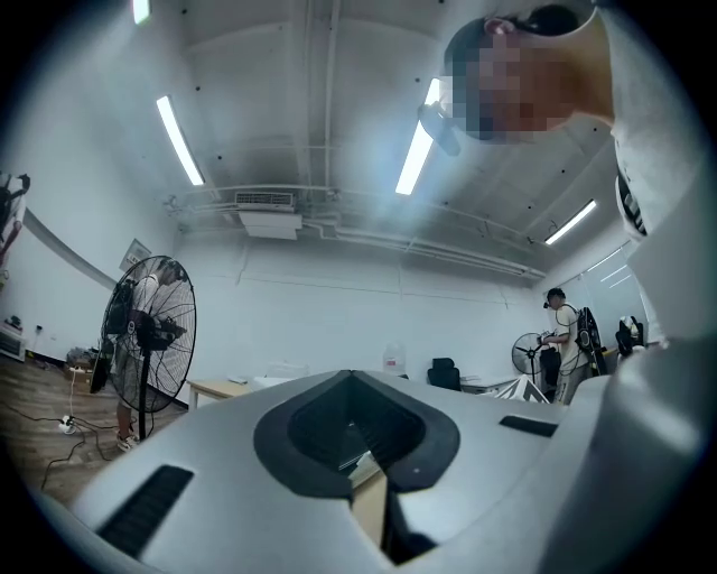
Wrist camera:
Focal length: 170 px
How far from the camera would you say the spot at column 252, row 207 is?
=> I'd estimate 2.08 m.
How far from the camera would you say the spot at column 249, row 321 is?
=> I'd estimate 2.18 m.
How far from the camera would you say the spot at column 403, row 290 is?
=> I'd estimate 2.73 m.
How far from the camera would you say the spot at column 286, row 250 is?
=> I'd estimate 2.75 m.
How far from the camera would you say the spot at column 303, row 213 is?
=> I'd estimate 2.35 m.
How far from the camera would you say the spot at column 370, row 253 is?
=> I'd estimate 2.96 m.
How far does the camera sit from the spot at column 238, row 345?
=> Depth: 2.01 m.
